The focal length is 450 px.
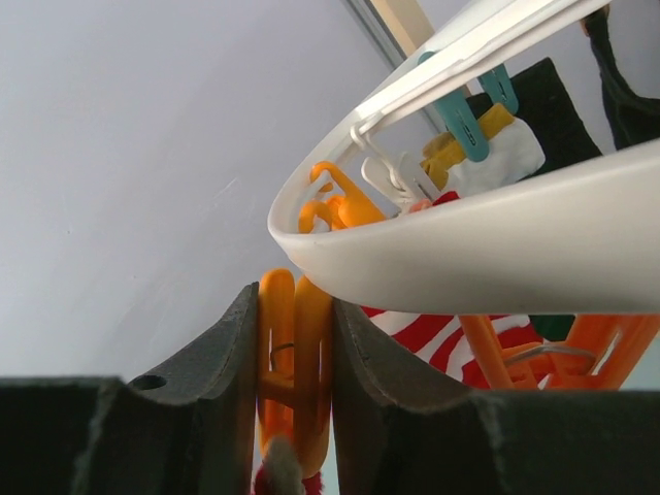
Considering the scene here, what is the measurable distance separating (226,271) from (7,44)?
14.53 inches

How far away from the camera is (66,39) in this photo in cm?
47.7

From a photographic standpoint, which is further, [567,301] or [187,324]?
[187,324]

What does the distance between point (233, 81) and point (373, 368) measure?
0.581m

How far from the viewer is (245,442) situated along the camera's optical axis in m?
0.090

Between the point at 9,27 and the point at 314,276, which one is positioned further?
the point at 9,27

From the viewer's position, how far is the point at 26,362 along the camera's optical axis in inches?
20.28

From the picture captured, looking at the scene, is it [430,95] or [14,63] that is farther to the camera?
[14,63]

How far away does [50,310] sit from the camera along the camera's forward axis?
52.0 centimetres

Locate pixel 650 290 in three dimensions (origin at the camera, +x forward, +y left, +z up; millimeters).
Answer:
(86, -59, -8)

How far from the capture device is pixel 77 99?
49.5 centimetres

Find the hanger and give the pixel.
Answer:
[520, 237]

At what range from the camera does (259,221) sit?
64.9cm

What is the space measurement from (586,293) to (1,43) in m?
0.582

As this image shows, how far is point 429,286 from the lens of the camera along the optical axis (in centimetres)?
10.5

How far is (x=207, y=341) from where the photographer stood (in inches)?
3.70

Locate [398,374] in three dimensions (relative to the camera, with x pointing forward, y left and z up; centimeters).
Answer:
(7.8, -1.2, -2.2)

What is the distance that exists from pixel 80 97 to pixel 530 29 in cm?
50.1

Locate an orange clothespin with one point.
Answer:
(295,352)
